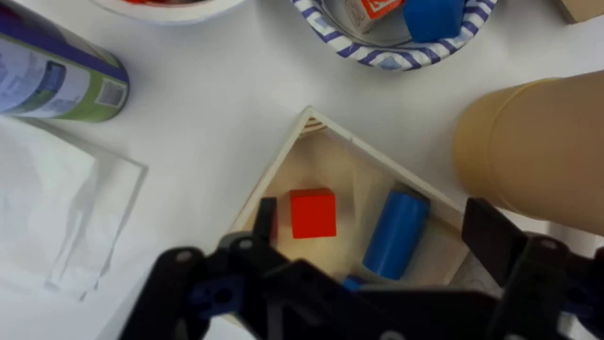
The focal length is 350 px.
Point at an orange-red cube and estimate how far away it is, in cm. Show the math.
Position in the image: (313, 214)
Opposite edges: (289, 214), (336, 212)
Span in the image = sqrt((336 - 289)**2 + (214 - 212)**2) = 47 px
Real span ~ 3.2 cm
Depth = focal length * real span / span in the image = 350 * 3.2 / 47 = 23.8 cm
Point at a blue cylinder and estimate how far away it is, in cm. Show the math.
Position in the image: (396, 233)
Opposite edges: (376, 226), (418, 243)
Span in the image = sqrt((418 - 376)**2 + (243 - 226)**2) = 45 px
Real span ~ 3.2 cm
Depth = focal length * real span / span in the image = 350 * 3.2 / 45 = 24.9 cm
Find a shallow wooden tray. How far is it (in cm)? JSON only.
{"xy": [283, 153], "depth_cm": 19.8}
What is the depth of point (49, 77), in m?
0.158
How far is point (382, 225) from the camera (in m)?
0.252
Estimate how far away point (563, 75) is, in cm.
27.6
